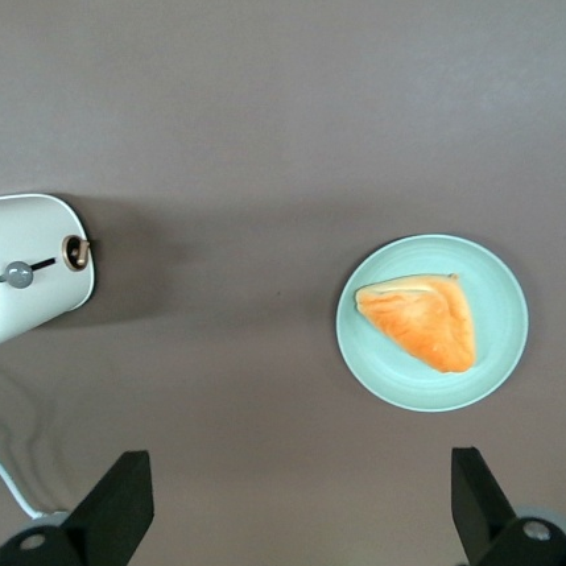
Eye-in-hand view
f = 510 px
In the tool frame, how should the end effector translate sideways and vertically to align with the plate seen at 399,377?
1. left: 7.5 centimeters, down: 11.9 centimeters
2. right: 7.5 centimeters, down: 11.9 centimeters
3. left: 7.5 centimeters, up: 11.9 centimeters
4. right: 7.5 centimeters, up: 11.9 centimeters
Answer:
2
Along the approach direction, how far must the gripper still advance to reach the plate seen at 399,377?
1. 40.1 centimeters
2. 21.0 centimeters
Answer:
1
